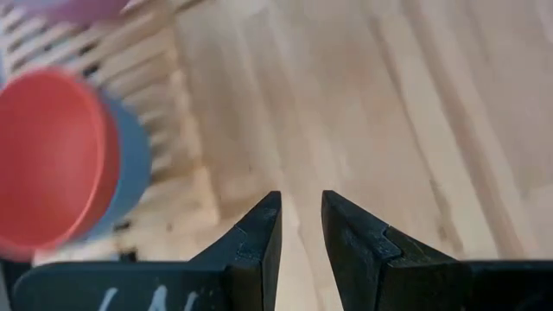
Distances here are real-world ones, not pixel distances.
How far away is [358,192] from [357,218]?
1.084 ft

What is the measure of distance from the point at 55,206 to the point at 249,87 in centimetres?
29.7

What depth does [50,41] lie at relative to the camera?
0.345 metres

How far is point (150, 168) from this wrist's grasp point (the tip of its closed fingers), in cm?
19.6

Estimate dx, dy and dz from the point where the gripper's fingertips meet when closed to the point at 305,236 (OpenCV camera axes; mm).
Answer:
(29, 96, 302)

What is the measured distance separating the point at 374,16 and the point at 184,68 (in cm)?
28.8

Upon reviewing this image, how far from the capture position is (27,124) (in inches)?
10.02

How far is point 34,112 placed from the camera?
0.251m

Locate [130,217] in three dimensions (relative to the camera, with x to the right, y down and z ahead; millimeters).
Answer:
(-158, 63, 296)

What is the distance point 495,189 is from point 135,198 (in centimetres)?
41.6

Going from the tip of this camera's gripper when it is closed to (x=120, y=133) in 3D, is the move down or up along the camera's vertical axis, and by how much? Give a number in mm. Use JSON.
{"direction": "up", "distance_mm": 38}

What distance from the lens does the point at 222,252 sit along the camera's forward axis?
61 millimetres

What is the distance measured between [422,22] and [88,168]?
452 mm

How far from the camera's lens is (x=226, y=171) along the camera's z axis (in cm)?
45.1

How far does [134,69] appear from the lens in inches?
12.13

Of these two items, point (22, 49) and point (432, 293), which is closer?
point (432, 293)

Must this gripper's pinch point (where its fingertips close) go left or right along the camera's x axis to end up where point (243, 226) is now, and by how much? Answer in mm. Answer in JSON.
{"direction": "left", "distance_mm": 20}

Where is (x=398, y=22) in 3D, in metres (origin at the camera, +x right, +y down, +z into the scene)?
(0.172, -0.195, 0.397)

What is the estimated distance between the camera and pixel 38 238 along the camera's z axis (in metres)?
0.224

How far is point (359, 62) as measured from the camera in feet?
1.339

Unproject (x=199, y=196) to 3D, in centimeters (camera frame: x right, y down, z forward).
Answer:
(-7.9, 3.8, 27.5)

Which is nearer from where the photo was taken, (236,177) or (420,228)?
(420,228)

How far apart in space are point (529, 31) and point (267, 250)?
18.52 inches

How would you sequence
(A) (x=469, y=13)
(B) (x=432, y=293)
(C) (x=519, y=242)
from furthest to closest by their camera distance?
(A) (x=469, y=13), (C) (x=519, y=242), (B) (x=432, y=293)

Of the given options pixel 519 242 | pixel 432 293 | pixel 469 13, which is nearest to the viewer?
pixel 432 293

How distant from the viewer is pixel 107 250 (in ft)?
0.986

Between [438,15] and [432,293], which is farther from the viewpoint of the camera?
[438,15]
